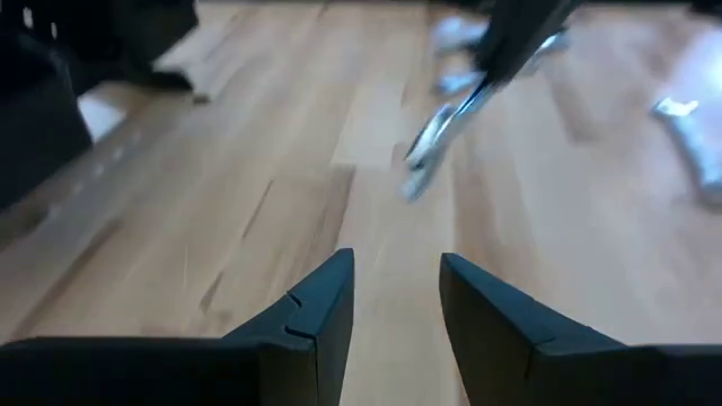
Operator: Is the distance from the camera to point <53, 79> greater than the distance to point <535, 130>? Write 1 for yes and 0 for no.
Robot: 0
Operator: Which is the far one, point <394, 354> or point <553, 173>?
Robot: point <553, 173>
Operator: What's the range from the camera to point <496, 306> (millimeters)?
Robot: 70
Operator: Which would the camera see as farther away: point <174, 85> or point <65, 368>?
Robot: point <174, 85>
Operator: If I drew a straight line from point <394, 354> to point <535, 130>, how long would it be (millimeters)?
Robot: 217
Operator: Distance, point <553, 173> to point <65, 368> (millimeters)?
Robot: 276
